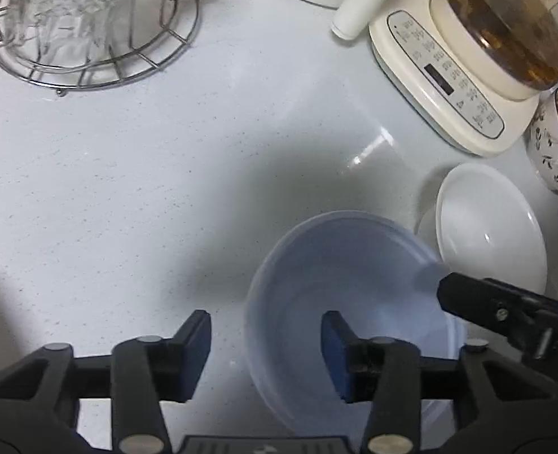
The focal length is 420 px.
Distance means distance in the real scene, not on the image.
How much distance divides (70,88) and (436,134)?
0.289 metres

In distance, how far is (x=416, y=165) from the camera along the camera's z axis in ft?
1.058

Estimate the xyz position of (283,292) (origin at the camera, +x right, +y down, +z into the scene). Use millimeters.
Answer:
(2, 29, 184)

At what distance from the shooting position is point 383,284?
20.4 cm

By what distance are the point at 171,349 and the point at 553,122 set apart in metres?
0.396

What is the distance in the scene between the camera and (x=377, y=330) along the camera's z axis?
7.97 inches

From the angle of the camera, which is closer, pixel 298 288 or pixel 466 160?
pixel 298 288

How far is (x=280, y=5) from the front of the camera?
33.1 cm

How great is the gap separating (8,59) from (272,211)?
0.210m

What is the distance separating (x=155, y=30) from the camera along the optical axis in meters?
0.271

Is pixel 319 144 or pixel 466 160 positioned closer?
pixel 319 144

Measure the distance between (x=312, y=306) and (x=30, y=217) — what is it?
161 millimetres

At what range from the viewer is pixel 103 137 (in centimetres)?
24.0

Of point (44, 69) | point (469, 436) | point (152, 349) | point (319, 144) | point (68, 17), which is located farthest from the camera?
point (319, 144)

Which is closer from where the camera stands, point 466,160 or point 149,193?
point 149,193

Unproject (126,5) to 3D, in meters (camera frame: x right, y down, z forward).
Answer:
(-0.088, -0.128, 0.211)

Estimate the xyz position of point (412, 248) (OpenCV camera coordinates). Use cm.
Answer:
(6.4, 1.0, 19.8)

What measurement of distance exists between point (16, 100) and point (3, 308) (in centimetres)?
13.2

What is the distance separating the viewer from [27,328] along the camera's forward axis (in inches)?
7.51

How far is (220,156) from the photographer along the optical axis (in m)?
0.264

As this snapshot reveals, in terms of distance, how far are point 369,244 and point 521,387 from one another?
0.125 m

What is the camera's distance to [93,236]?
22.0 centimetres

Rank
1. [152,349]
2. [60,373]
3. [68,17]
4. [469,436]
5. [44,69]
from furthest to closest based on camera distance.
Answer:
[44,69] > [68,17] > [152,349] > [60,373] > [469,436]
